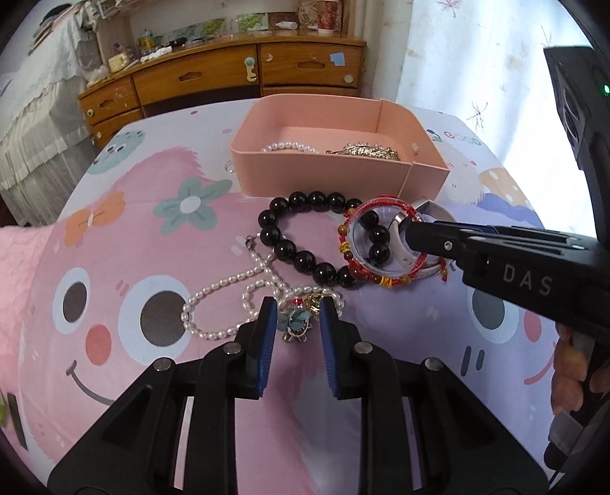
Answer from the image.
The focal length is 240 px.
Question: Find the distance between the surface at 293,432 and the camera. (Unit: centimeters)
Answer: ~10.0 cm.

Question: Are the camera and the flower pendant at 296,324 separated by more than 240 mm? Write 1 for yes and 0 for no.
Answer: 0

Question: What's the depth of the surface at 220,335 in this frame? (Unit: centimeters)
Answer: ~13.2 cm.

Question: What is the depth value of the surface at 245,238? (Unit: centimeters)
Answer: ~17.7 cm.

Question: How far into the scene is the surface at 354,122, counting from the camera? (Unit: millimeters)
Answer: ~259 mm.

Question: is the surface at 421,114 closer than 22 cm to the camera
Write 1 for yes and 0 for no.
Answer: 0

